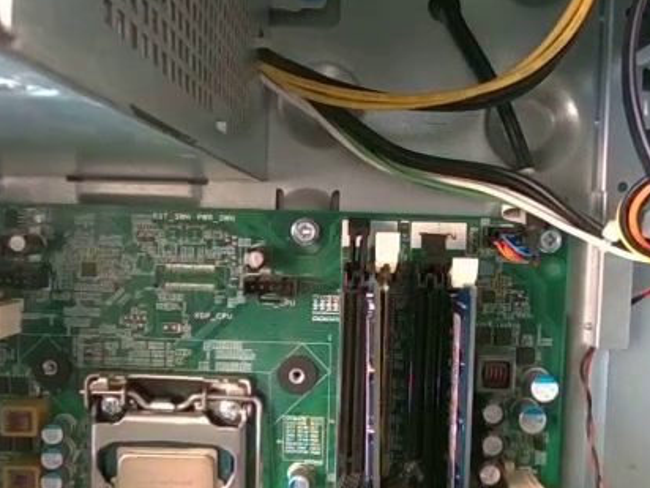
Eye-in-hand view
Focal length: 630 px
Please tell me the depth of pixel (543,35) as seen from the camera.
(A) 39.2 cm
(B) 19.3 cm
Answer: B
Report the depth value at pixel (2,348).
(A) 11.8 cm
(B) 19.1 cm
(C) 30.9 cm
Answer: B
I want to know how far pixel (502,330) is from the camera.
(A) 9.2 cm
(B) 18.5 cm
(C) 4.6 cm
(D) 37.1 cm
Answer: B
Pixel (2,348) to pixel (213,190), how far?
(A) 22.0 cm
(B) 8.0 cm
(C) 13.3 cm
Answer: B
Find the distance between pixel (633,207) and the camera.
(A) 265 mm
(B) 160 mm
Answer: B
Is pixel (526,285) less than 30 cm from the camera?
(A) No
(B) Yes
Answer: B
